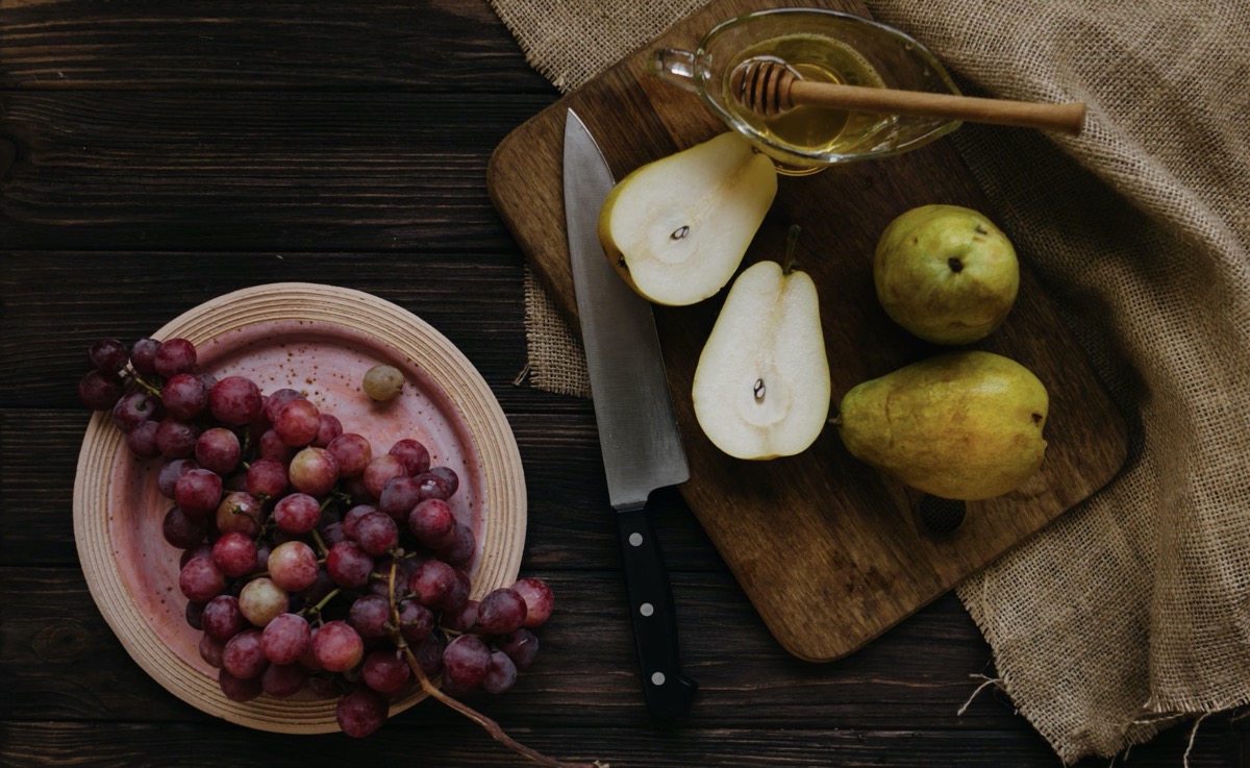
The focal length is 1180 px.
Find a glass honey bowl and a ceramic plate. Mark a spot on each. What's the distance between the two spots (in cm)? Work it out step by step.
Glass honey bowl: pixel (818, 63), depth ≈ 60.4 cm
Ceramic plate: pixel (332, 380), depth ≈ 63.2 cm
Difference in the image plane ≈ 30.2 cm
Depth difference = 63.2 - 60.4 = 2.8 cm
Total distance = √(difference in the image plane² + depth difference²) = √(30.2² + 2.8²) = 30.3 cm
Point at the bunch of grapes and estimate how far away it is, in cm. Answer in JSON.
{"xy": [311, 542], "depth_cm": 58.7}
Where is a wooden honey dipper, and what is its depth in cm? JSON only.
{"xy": [798, 92], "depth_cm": 55.3}
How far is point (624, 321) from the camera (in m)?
0.62
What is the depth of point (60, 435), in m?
0.64
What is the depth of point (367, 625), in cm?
55.1
